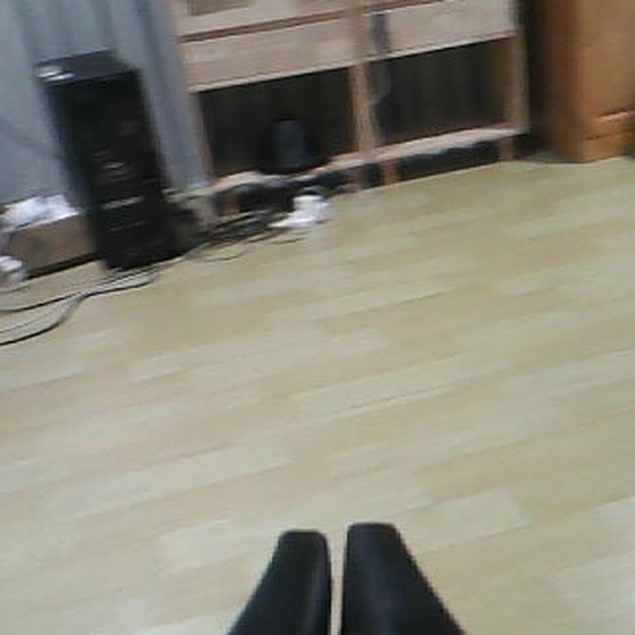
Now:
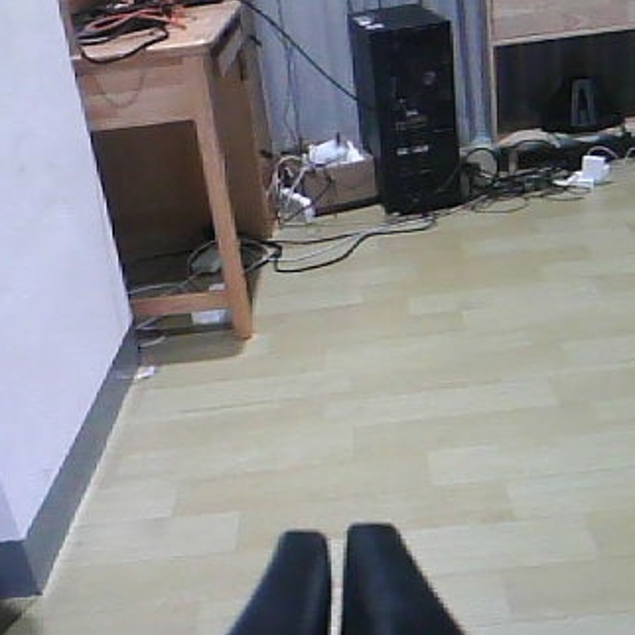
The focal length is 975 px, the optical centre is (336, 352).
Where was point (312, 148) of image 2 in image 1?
[10, 208]
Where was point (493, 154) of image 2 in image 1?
[210, 200]
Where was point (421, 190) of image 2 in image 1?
[136, 244]
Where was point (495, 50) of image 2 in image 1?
[194, 95]
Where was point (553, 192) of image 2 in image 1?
[273, 235]
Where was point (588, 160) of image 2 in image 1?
[300, 201]
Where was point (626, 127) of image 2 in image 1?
[335, 165]
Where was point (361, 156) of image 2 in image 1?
[66, 213]
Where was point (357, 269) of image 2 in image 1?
[74, 335]
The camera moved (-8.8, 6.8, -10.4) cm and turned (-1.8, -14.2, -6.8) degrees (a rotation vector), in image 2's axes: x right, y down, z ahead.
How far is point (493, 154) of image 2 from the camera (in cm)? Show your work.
Match in image 1: (210, 200)
Lens distortion: small
Without the rotation = (210, 200) rotated by (1.8, 14.2, 6.8) degrees = (473, 169)
Shift in x = 473 − 493 = -20 px
Pixels from centre = 473 − 336 = 137 px
Depth = (focal length × move right − pixels from centre × move ahead) ÷ shift = (975 × (-8.8) − 137 × (-10.4)) ÷ (-20) = (-8580 − (-1424.8)) ÷ (-20) = -7155.2 ÷ (-20) = 357.8 cm
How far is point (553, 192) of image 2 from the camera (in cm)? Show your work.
Match in image 1: (273, 235)
Lens distortion: small
Without the rotation = (273, 235) rotated by (1.8, 14.2, 6.8) degrees = (533, 209)
Shift in x = 533 − 553 = -20 px
Pixels from centre = 533 − 336 = 197 px
Depth = (focal length × move right − pixels from centre × move ahead) ÷ shift = (975 × (-8.8) − 197 × (-10.4)) ÷ (-20) = (-8580 − (-2048.8)) ÷ (-20) = -6531.2 ÷ (-20) = 326.6 cm
